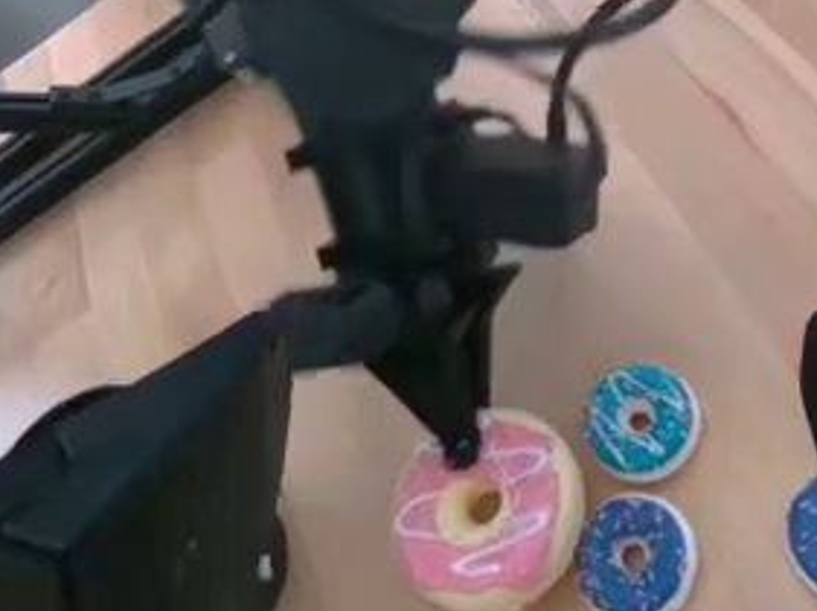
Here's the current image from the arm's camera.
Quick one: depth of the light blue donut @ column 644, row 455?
That's 38.6cm.
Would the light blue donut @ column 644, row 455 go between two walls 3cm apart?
no
